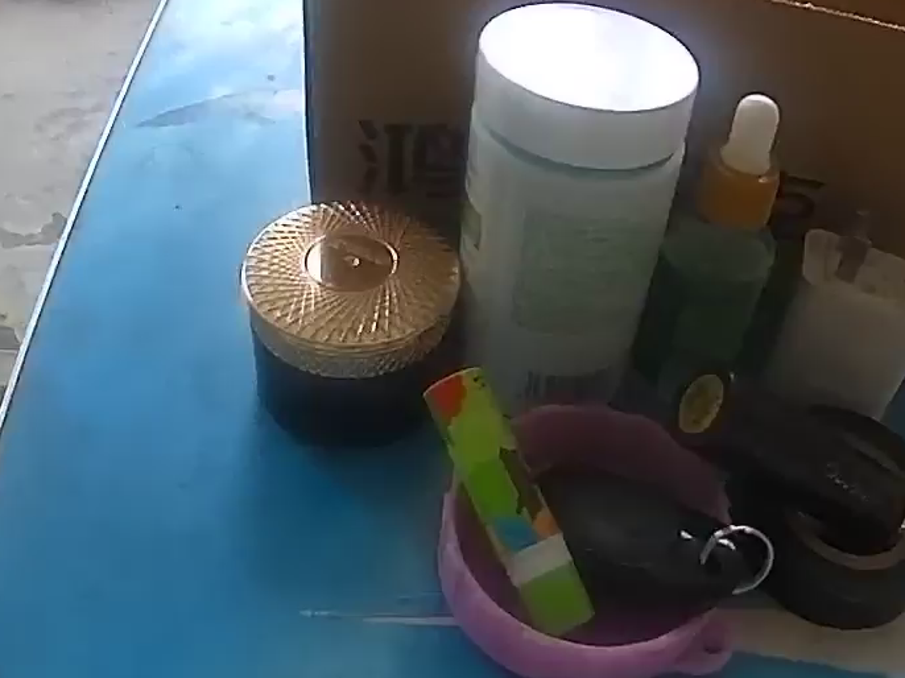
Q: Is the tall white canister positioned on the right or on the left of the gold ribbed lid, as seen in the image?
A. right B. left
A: A. right
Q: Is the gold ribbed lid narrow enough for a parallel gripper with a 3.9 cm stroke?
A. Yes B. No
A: B. No
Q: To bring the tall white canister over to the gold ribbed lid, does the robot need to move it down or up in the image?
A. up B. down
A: B. down
